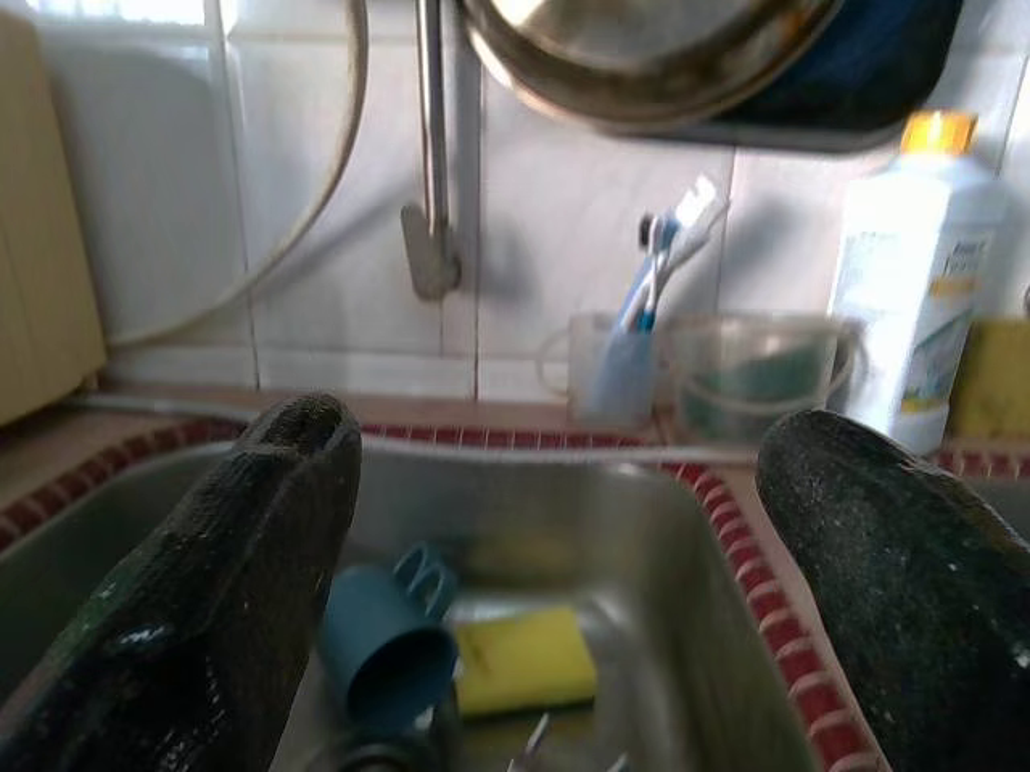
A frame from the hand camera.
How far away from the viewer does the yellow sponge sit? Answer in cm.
About 44.5 cm

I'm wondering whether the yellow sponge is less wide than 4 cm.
No

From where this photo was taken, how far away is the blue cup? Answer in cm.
About 39.6 cm

